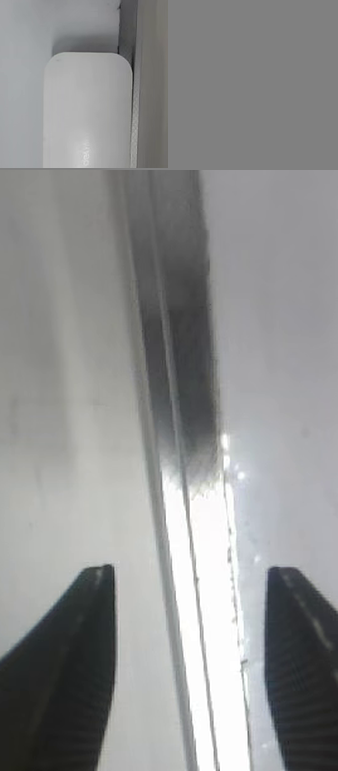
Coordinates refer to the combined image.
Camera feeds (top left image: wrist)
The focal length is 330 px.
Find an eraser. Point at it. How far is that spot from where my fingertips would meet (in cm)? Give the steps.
Where the fingertips would meet: pixel (84, 135), depth ≈ 12.1 cm
Eraser: pixel (88, 145), depth ≈ 24.3 cm
Forward = object depth − fingertip depth = 24.3 − 12.1 = 12.2 cm
Right of the fingertips ≈ 0.2 cm
Down from the fingertips ≈ 3.3 cm
Total distance = √(forward² + right² + down²) = √(12.2² + 0.2² + 3.3²) = 12.6 cm
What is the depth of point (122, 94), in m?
0.240
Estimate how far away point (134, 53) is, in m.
0.258
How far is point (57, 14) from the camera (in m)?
0.253
